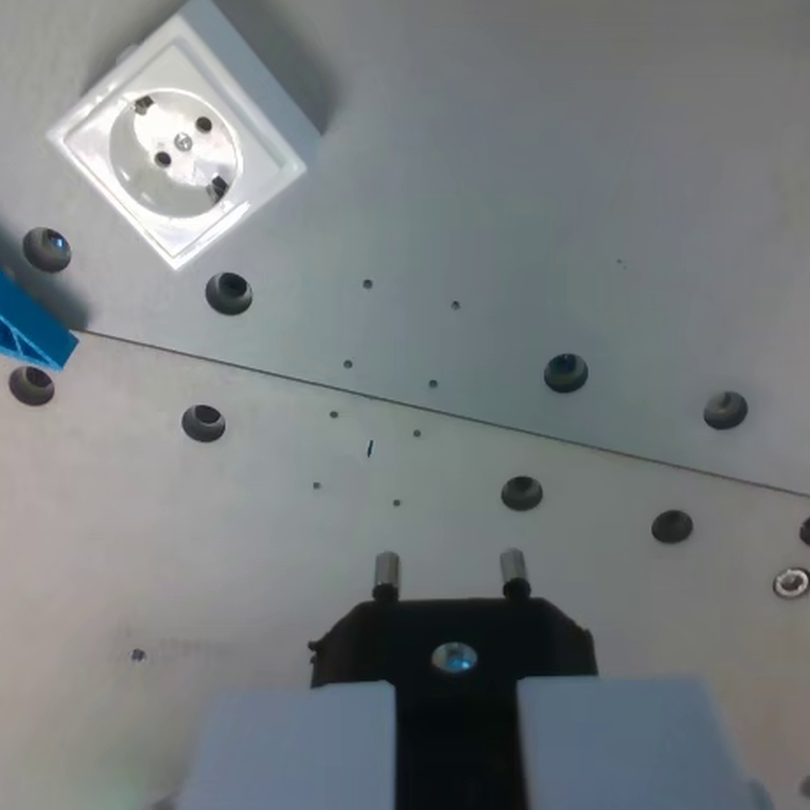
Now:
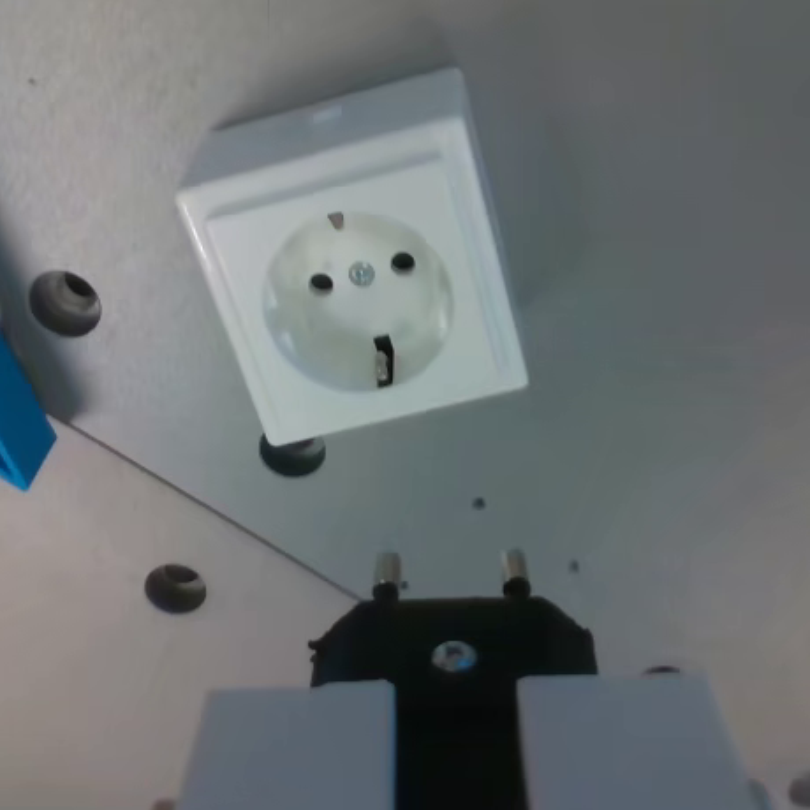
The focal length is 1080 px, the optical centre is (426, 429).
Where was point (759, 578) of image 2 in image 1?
[589, 262]
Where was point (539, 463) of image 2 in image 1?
[392, 239]
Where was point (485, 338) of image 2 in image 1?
[260, 146]
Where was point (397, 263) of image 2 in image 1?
[200, 126]
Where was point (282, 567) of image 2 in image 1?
[263, 382]
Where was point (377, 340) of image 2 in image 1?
[214, 181]
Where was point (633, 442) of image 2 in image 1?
[446, 197]
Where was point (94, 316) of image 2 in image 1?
[69, 252]
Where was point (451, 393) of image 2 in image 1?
[259, 191]
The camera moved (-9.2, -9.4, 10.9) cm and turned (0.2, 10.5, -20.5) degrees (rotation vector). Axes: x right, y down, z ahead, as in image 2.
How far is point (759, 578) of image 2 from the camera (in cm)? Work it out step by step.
In image 1: (589, 262)
Lens distortion: small
With the camera's turn undone = (589, 262) rotated by (-0.2, -10.5, 20.5) degrees = (441, 300)
Shift in x = 441 − 759 = -318 px
Pixels from centre = 441 − 426 = 15 px
Depth = (focal length × move right − pixels from centre × move ahead) / shift = (1080 × (-9.2) − 15 × 10.9) / (-318) = (-9936 − 163.5) / (-318) = -10099.5 / (-318) = 31.8 cm
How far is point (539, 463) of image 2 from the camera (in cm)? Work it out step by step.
In image 1: (392, 239)
Lens distortion: small
With the camera's turn undone = (392, 239) rotated by (-0.2, -10.5, 20.5) degrees = (265, 204)
Shift in x = 265 − 539 = -274 px
Pixels from centre = 265 − 426 = -161 px
Depth = (focal length × move right − pixels from centre × move ahead) / shift = (1080 × (-9.2) − (-161) × 10.9) / (-274) = (-9936 − (-1754.9)) / (-274) = -8181.1 / (-274) = 29.9 cm
